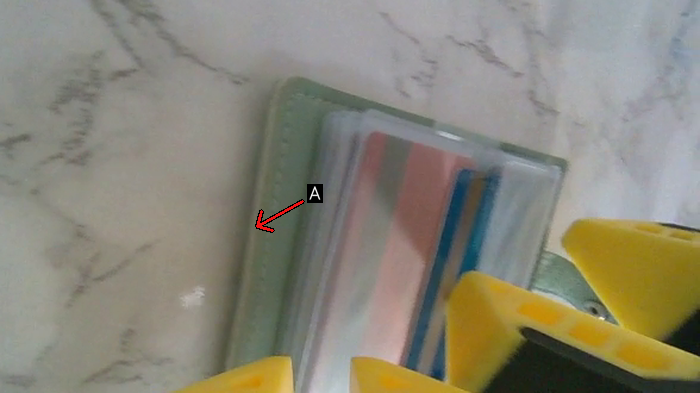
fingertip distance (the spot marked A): 0.037 meters.
